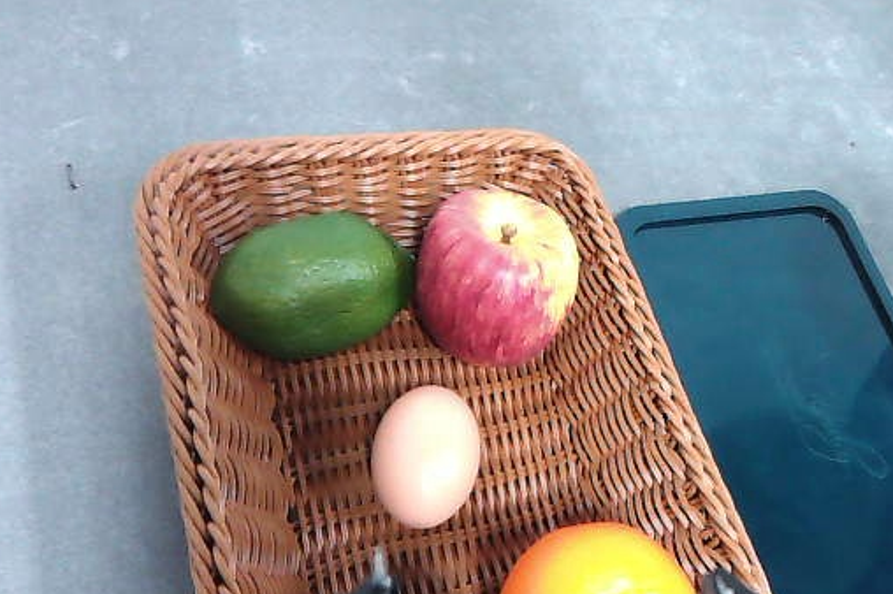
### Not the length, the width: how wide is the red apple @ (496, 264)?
68mm

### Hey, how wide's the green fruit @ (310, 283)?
56mm

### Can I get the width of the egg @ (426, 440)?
42mm

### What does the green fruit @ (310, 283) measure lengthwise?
83mm

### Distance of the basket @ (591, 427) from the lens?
370mm

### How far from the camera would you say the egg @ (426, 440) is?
316mm

